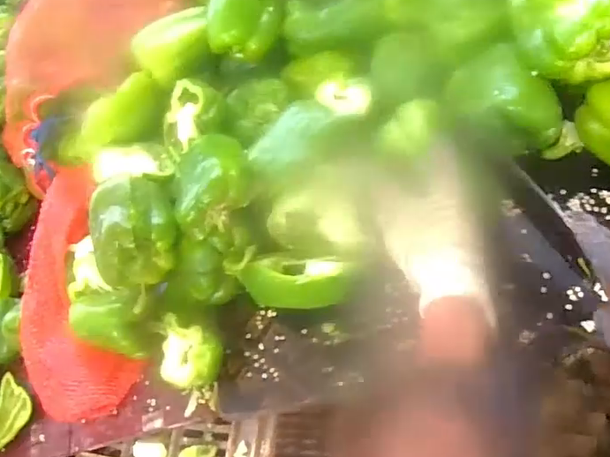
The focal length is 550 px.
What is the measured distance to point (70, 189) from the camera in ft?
2.128

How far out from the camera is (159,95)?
60.9 centimetres

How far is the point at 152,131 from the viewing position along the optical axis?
2.015 feet

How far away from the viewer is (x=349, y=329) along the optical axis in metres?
0.463

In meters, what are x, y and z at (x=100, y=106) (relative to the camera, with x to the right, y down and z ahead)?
(-0.247, -0.149, 0.607)

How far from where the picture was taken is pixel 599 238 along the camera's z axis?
0.409 m

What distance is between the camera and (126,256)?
1.539 feet

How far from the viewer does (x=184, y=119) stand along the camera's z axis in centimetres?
57.0

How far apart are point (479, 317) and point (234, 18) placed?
41.3cm

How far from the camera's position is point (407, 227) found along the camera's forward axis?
43.4 cm

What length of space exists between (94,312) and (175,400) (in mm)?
126

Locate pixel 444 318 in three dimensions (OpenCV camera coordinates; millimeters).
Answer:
(91, 59, 345)

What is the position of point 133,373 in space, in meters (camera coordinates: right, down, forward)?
(-0.192, 0.150, 0.560)

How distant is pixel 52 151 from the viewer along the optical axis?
2.441ft

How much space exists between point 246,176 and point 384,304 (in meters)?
0.165
